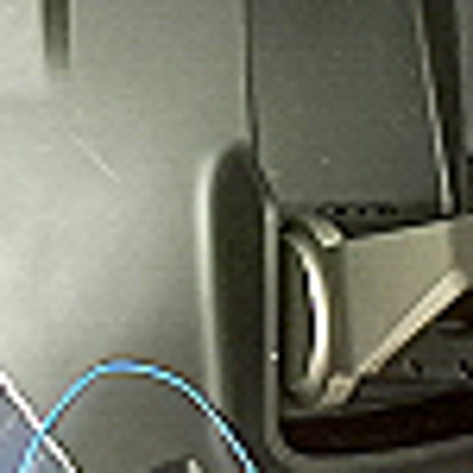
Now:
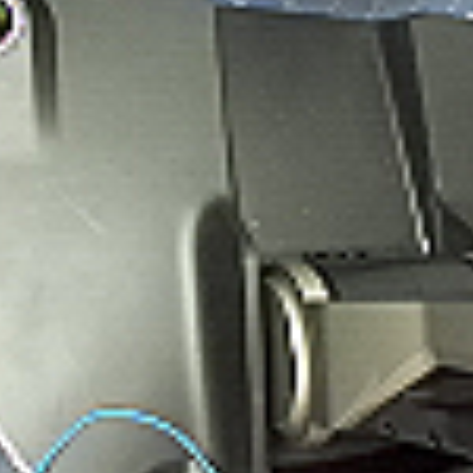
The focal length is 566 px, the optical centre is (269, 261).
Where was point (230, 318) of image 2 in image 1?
[245, 274]
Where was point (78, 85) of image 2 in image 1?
[90, 13]
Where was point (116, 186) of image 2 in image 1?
[129, 127]
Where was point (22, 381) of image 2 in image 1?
[29, 330]
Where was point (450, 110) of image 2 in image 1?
out of view
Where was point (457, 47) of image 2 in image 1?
out of view
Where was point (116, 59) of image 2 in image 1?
out of view
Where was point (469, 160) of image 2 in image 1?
out of view
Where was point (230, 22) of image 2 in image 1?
out of view
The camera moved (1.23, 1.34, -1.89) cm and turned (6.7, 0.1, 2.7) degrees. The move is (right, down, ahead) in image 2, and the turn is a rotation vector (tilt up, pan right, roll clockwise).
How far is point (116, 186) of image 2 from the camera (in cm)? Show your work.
Match in image 1: (129, 127)
Lens distortion: small
Without the rotation = (129, 127) rotated by (-6.7, -0.1, -2.7) degrees = (126, 202)
Disparity in y = 202 - 186 = 16 px
Pixels from centre = 202 - 261 = -59 px
Depth = (focal length * move down - pixels from centre * move ahead) / disparity = (566 * 1.34 - (-59) * (-1.89)) / 16 = (758.44 - 111.51) / 16 = 646.93 / 16 = 40.4 cm
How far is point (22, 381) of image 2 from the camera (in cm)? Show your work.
Match in image 1: (29, 330)
Lens distortion: small
Without the rotation = (29, 330) rotated by (-6.7, -0.1, -2.7) degrees = (28, 410)
Disparity in y = 410 - 381 = 29 px
Pixels from centre = 410 - 261 = 149 px
Depth = (focal length * move down - pixels from centre * move ahead) / disparity = (566 * 1.34 - 149 * (-1.89)) / 29 = (758.44 - (-281.61)) / 29 = 1040.05 / 29 = 35.9 cm
